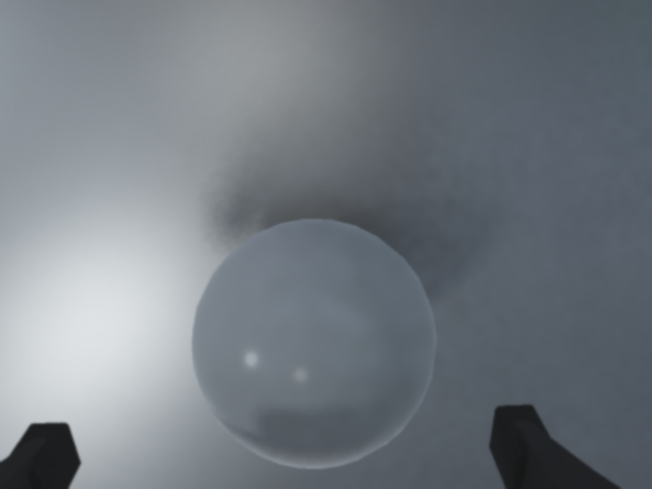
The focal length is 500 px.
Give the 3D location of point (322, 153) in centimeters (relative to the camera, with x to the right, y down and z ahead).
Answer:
(-0.1, -2.8, 15.5)

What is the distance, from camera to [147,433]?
0.199 m

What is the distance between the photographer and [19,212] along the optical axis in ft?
0.539

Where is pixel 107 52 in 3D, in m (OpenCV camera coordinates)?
(-0.063, -0.055, 0.145)

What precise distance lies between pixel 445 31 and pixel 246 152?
67 mm

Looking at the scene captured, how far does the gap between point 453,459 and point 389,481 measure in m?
0.028

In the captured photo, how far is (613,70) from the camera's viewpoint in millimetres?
145

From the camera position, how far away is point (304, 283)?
0.113 meters

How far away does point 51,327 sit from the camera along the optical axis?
0.593 feet

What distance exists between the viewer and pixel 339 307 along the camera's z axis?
111mm

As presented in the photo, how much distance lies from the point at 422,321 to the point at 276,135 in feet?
0.234

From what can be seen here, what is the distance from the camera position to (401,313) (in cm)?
11.7

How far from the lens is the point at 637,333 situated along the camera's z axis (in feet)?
0.582

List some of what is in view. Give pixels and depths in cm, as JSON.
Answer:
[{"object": "ball", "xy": [313, 343], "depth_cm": 10.8}]

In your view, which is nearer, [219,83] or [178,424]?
[219,83]

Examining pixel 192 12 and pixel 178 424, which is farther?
pixel 178 424

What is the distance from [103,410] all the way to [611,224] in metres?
0.194

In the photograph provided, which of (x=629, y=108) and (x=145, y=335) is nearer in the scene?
(x=629, y=108)
